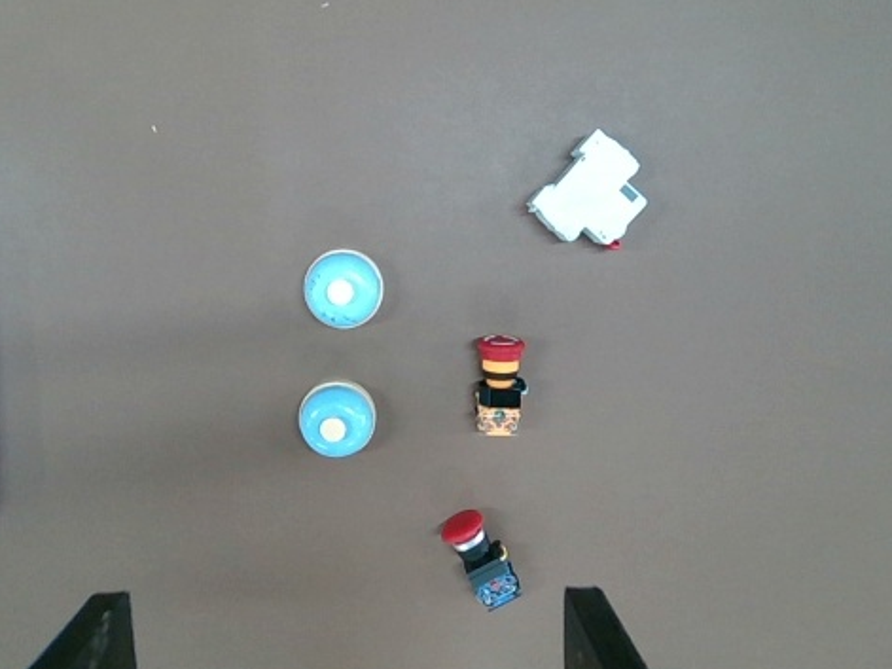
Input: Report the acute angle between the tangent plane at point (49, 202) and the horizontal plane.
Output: 0 deg.
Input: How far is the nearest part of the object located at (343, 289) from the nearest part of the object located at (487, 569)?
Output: 18cm.
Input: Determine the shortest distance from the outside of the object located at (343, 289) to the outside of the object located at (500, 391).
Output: 8cm.
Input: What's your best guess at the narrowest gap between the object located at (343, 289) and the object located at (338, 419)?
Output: 5cm.
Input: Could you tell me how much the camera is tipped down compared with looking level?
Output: 81 deg.
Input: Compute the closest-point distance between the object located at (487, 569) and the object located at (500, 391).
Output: 7cm.
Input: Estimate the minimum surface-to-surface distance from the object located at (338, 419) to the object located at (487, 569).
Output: 10cm.
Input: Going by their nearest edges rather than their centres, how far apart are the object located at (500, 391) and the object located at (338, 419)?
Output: 8cm.
